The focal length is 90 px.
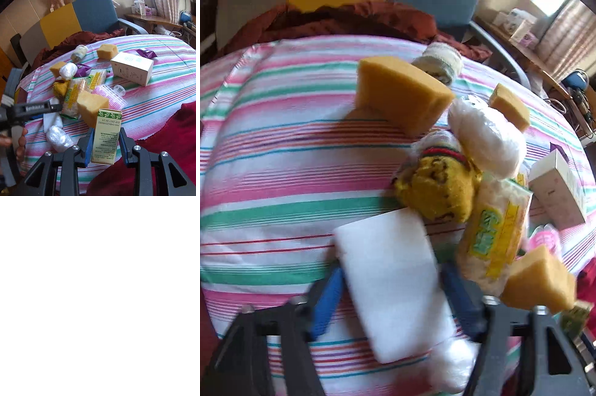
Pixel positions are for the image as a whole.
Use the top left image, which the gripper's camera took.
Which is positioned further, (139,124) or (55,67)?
(55,67)

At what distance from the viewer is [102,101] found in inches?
5.86

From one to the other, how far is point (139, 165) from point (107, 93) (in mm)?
142

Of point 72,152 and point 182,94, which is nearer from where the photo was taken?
point 72,152

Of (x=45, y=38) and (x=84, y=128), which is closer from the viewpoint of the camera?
(x=84, y=128)

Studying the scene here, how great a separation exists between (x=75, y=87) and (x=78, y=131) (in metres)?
0.101

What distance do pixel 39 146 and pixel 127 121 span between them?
0.798 ft

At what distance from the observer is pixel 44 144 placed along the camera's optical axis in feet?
0.645

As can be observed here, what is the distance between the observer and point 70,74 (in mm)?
218

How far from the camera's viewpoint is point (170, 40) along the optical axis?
31.1cm

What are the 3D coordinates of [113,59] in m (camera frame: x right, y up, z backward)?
(0.037, 0.097, -0.218)

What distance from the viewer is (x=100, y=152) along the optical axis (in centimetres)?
9.9

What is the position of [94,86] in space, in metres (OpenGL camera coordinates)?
(-0.010, 0.027, -0.224)

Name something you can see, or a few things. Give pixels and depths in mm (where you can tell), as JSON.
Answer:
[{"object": "chair", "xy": [97, 16]}, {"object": "red cloth", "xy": [189, 135]}, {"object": "white box", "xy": [133, 68], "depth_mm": 191}, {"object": "pink plastic tray", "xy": [114, 96], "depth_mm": 177}, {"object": "slim cream-and-green carton", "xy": [106, 135], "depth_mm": 105}]

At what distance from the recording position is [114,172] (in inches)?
4.71

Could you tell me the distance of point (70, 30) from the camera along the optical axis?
2.319ft

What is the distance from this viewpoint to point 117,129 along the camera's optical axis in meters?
0.105

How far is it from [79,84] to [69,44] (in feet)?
1.428
